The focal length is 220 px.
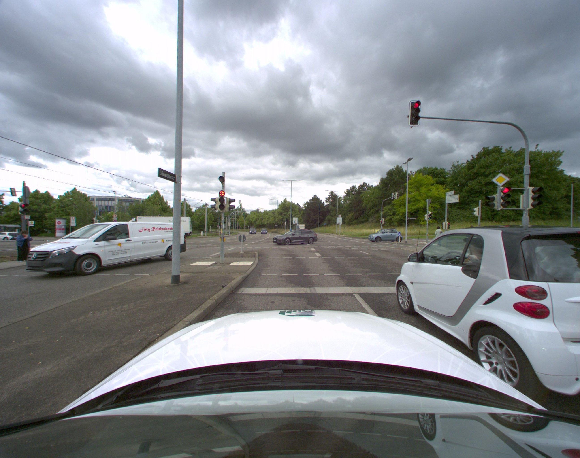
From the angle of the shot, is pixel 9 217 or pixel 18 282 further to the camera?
pixel 9 217

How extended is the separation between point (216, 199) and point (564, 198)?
71.2 m

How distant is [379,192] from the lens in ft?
188

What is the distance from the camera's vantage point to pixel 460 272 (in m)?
2.55

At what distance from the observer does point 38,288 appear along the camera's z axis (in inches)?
228

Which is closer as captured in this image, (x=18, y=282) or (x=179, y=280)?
(x=179, y=280)

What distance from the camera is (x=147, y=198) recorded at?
205 feet

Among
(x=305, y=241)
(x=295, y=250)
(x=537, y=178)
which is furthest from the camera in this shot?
(x=537, y=178)

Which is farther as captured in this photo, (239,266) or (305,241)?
(305,241)

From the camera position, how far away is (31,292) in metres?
5.44

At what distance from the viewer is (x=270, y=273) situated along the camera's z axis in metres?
7.40

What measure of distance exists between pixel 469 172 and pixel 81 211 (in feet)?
282

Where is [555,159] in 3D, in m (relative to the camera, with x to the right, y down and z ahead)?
(47.45, -12.27, 39.39)

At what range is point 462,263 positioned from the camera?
2540 mm

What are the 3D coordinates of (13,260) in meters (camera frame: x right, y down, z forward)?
(-14.29, 1.64, 11.07)

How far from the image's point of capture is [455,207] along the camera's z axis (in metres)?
48.1

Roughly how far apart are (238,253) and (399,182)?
1997 inches

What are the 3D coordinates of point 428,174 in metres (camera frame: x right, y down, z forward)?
(30.44, -11.73, 48.97)

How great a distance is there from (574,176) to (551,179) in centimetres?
802

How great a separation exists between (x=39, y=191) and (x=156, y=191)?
26.3m

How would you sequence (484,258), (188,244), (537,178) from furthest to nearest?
(537,178) → (188,244) → (484,258)

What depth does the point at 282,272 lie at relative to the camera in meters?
7.54

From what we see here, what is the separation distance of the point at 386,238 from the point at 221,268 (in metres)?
20.5
